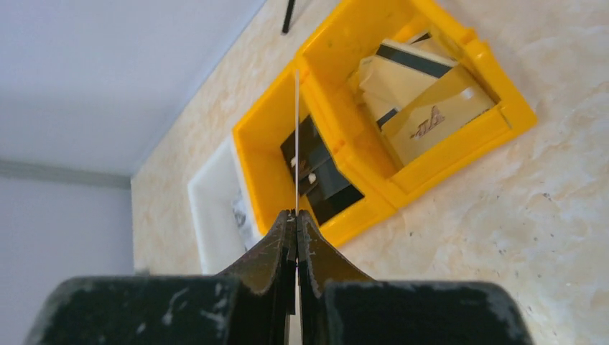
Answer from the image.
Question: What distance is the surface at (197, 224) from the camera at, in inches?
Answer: Roughly 16.3 in

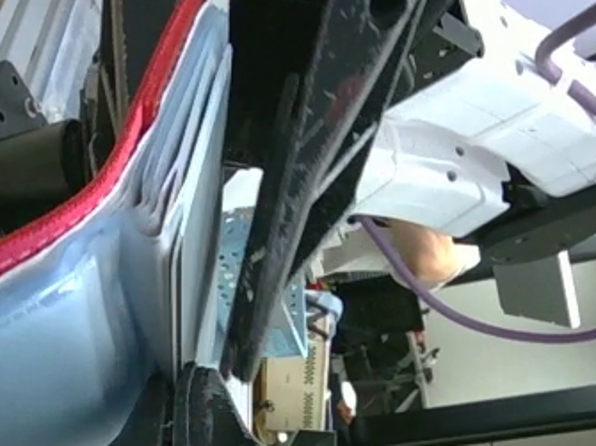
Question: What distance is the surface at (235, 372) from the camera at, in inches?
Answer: Roughly 6.1 in

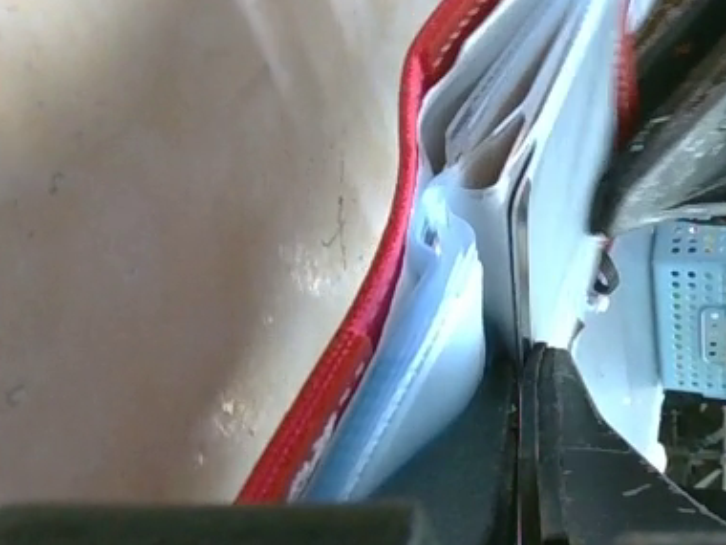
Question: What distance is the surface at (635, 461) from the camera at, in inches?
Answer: Roughly 3.7 in

